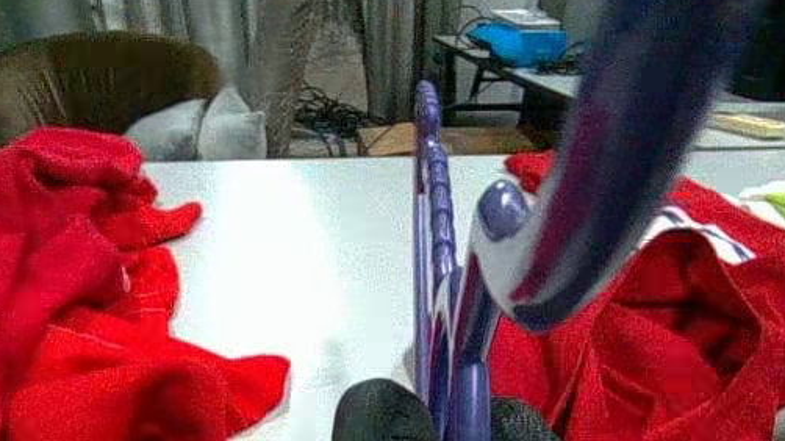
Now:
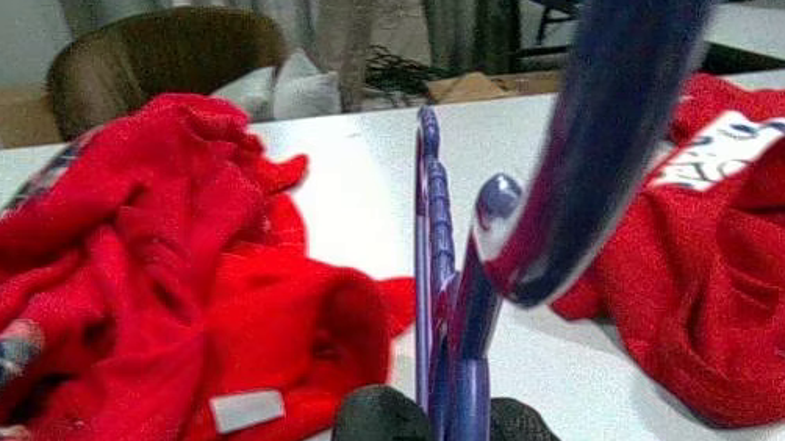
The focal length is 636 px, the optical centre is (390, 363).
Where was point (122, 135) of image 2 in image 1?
out of view
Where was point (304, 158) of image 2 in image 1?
[197, 206]
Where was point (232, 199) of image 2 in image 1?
[73, 259]
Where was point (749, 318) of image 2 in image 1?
[621, 429]
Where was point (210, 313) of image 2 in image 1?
[10, 405]
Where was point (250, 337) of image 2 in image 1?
[49, 437]
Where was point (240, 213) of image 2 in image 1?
[79, 277]
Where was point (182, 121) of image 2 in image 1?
[24, 166]
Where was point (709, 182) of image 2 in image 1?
hidden
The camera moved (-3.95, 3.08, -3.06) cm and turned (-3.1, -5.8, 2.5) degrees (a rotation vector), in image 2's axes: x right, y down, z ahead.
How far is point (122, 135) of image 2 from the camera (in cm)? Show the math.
Same point in image 1: out of view, so can't triangulate
Depth ~ 39.2 cm
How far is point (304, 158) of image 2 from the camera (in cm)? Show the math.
Same point in image 1: (197, 206)
Lens distortion: small
With the camera's turn undone = (197, 206) rotated by (3.1, 5.8, -2.5) degrees = (256, 181)
Parallax in x = 256 - 304 = -48 px
Pixels from centre = 256 - 390 = -134 px
Depth = (focal length * move right - pixels from centre * move ahead) / parallax = (636 * (-3.95) - (-134) * (-3.06)) / (-48) = (-2512.2 - 410.04) / (-48) = -2922.24 / (-48) = 60.9 cm
